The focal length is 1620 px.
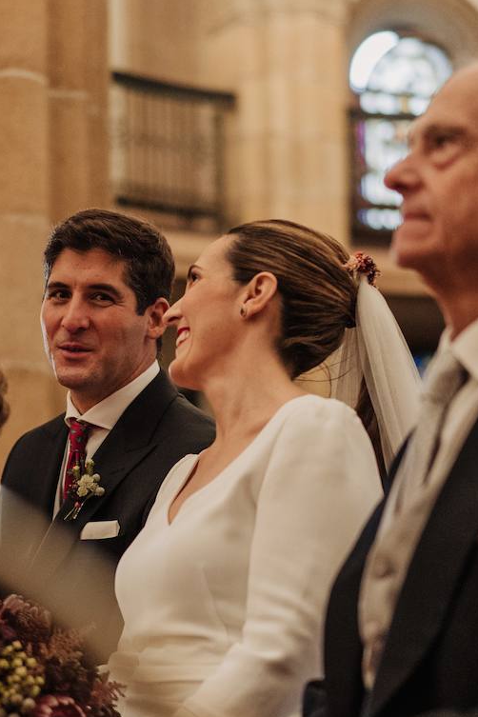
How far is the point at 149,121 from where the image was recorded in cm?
1523

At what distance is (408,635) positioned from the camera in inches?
83.3

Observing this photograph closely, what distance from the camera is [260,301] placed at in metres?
2.93

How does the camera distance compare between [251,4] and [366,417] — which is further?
[251,4]

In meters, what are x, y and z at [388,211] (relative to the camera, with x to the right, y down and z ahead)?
(1.51, -1.48, 16.56)

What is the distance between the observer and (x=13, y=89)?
19.8 feet

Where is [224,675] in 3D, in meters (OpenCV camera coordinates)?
(-0.02, 0.49, 2.48)

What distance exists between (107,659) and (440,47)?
15496 millimetres

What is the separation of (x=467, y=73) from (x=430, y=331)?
50.1 ft

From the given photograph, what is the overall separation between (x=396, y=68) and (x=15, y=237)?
12.2 m

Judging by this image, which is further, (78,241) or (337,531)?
(78,241)

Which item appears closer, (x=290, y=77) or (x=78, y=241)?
(x=78, y=241)

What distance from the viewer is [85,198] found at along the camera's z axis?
20.5 feet

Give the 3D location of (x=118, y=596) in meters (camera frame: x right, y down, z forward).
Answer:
(-0.22, 0.44, 2.95)

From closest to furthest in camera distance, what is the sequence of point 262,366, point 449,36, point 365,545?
point 365,545
point 262,366
point 449,36

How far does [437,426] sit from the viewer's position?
229cm

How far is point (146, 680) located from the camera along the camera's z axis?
284cm

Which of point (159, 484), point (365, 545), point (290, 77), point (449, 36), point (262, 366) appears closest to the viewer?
point (365, 545)

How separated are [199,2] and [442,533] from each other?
14.3 m

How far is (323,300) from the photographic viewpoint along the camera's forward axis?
9.76ft

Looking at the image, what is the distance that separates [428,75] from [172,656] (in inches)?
611

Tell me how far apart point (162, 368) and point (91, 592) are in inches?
27.7

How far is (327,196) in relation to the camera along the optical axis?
1478 cm
